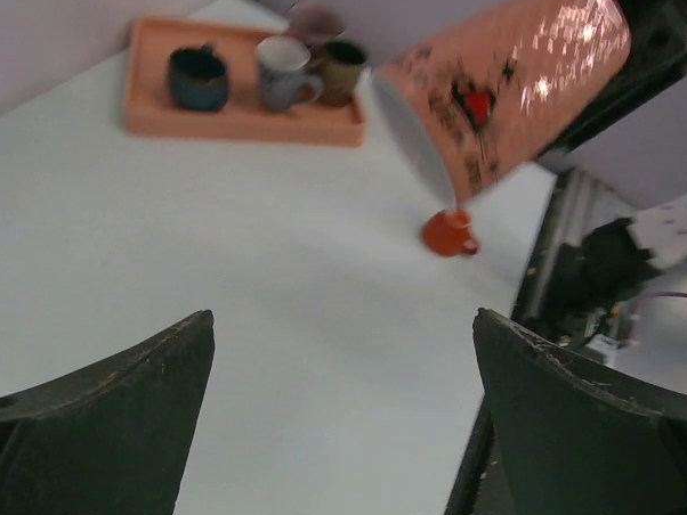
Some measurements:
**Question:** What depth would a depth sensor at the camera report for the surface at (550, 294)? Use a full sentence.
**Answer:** The surface at (550, 294) lies at roughly 63.3 cm from the camera.

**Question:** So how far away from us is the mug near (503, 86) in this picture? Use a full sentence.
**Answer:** In camera coordinates, the mug near (503, 86) has a depth of 17.0 cm.

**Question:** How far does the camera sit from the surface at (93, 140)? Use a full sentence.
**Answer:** From where the picture was taken, the surface at (93, 140) is about 58.6 cm away.

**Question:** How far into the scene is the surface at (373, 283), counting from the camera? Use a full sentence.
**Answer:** The camera's distance to the surface at (373, 283) comes out to 57.8 cm.

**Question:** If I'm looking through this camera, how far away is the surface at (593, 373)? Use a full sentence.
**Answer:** The depth of the surface at (593, 373) is 8.9 cm.

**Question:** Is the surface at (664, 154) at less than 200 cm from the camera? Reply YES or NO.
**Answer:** YES

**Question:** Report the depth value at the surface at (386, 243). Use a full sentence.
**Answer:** Judging by eye, the surface at (386, 243) is 62.0 cm from the camera.

